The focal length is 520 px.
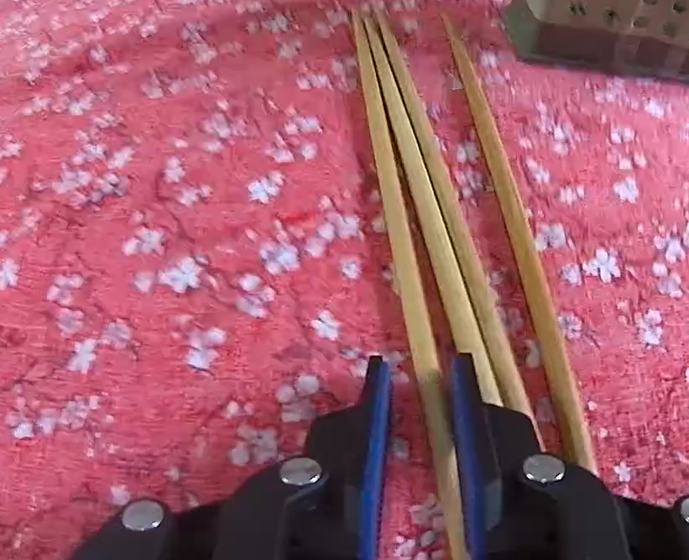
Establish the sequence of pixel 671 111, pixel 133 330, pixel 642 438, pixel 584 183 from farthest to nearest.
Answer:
pixel 671 111 → pixel 584 183 → pixel 133 330 → pixel 642 438

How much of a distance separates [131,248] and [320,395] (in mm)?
77

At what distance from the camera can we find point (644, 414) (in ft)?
0.402

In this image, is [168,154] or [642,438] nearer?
[642,438]

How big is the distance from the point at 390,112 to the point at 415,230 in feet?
0.180

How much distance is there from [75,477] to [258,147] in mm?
124

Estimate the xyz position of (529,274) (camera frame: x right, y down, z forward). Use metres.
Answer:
(0.055, -0.001, 0.146)

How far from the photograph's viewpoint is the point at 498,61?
0.708ft

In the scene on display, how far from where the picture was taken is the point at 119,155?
178 millimetres

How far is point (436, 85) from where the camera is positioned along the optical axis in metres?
0.202

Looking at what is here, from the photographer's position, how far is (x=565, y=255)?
0.502 ft

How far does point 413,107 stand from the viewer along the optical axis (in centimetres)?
18.7

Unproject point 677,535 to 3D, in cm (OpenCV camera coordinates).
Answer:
(4.0, 3.3, 4.9)

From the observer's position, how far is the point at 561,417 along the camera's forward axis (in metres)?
0.124

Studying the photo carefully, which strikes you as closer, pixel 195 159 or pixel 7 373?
pixel 7 373

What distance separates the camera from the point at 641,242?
0.155 meters

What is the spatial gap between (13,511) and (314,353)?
0.322 feet

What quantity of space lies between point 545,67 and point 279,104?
0.126 metres

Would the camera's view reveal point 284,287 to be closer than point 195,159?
Yes

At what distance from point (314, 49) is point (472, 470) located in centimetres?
19.8

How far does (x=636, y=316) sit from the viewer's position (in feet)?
0.458

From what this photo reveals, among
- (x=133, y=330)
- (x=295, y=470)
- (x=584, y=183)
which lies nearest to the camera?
(x=295, y=470)

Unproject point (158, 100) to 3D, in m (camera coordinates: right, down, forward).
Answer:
(-0.080, -0.073, 0.197)
